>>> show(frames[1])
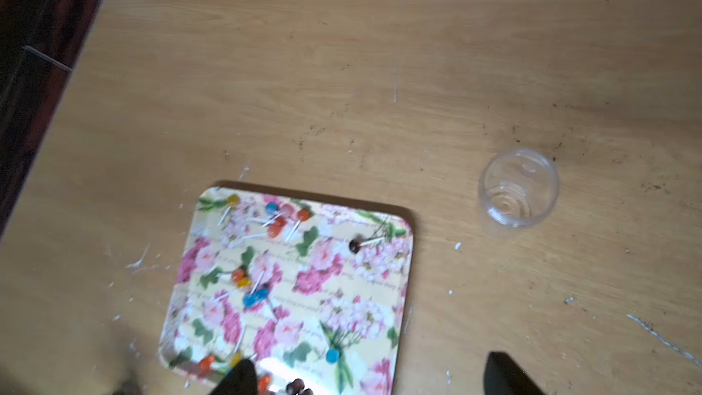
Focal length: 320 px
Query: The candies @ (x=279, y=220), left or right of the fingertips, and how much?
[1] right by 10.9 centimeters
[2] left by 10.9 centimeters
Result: [2] left by 10.9 centimeters
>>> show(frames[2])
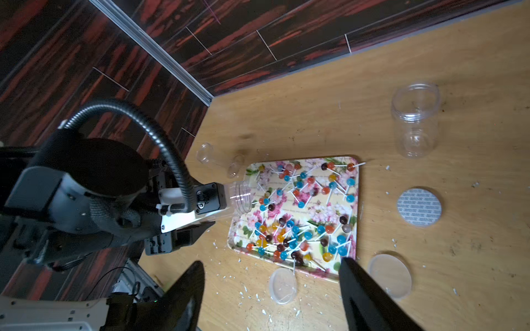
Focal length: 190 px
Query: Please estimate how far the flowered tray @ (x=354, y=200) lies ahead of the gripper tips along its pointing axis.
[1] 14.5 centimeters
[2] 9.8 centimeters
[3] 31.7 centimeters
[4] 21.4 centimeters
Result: [4] 21.4 centimeters
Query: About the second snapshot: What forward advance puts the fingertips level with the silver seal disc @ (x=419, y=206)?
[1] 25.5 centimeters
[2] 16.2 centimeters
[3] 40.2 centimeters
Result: [2] 16.2 centimeters
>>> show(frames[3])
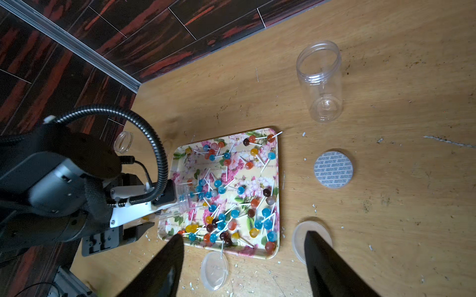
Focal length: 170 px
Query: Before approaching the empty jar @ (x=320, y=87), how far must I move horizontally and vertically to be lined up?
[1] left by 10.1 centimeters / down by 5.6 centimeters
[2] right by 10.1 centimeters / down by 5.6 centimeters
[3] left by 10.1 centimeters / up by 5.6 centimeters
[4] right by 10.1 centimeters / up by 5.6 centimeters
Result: [4] right by 10.1 centimeters / up by 5.6 centimeters
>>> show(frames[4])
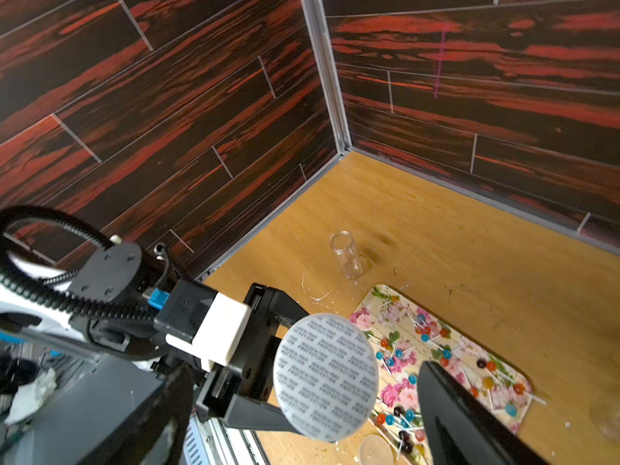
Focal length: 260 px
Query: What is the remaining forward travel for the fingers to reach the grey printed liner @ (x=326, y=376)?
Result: 1.7 centimeters
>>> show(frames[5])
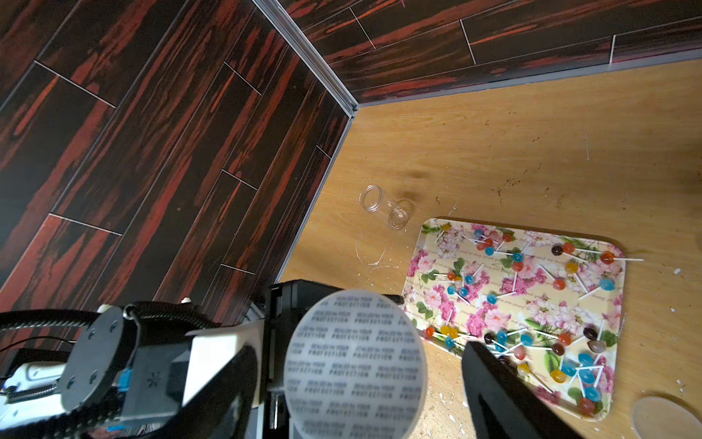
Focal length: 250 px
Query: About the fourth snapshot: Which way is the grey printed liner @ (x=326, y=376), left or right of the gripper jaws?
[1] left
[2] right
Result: [2] right
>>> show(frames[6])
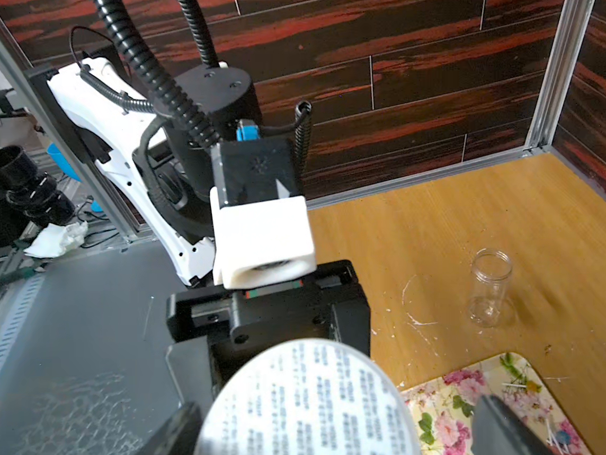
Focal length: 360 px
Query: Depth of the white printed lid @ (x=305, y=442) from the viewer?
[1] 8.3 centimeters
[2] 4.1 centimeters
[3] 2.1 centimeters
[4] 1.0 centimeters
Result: [1] 8.3 centimeters
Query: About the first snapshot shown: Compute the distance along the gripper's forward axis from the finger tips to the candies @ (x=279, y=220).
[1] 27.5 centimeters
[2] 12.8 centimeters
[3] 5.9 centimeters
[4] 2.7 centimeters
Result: [1] 27.5 centimeters
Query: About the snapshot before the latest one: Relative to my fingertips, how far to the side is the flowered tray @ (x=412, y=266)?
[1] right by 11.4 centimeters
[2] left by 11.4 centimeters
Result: [1] right by 11.4 centimeters
